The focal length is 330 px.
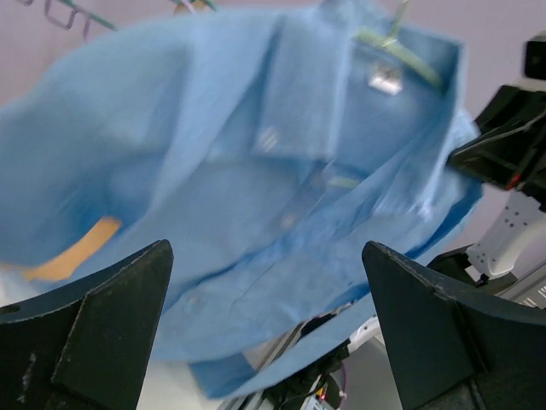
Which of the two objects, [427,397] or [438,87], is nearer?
[427,397]

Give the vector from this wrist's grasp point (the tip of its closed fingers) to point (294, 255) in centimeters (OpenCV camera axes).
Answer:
(2.2, 2.7, 17.2)

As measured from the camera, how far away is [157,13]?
31.89 inches

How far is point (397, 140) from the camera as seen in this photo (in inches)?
10.69

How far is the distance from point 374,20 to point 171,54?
0.14m

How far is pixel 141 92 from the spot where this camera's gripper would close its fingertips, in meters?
0.14

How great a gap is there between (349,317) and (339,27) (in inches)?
12.16

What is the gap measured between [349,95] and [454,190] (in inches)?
6.60

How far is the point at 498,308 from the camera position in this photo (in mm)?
75

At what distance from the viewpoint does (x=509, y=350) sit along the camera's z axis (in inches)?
2.37

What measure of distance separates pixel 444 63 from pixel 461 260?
45.7cm

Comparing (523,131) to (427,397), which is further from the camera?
(523,131)

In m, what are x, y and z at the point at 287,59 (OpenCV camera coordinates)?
(0.009, -0.098, 0.218)

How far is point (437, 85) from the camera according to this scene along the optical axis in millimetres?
257

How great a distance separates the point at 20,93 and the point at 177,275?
64.0 centimetres

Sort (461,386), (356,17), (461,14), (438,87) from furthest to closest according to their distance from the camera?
1. (461,14)
2. (438,87)
3. (356,17)
4. (461,386)

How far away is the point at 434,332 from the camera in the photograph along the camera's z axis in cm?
8.8

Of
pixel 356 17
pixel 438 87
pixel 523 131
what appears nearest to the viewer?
pixel 356 17

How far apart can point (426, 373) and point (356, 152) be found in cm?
20.7

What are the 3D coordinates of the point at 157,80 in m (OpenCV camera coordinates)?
(-0.074, -0.081, 0.209)

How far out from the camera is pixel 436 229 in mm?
358

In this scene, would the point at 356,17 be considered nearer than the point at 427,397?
No

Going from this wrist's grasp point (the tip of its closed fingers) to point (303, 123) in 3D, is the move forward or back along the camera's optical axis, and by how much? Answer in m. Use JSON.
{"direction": "forward", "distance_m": 0.077}

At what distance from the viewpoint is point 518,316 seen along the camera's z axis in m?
0.07

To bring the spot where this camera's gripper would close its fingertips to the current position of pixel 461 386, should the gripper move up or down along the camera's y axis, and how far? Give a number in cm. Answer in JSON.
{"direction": "down", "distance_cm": 2.2}

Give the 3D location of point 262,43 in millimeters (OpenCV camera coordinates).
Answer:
(-8, -107, 215)

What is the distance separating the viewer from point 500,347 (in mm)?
62
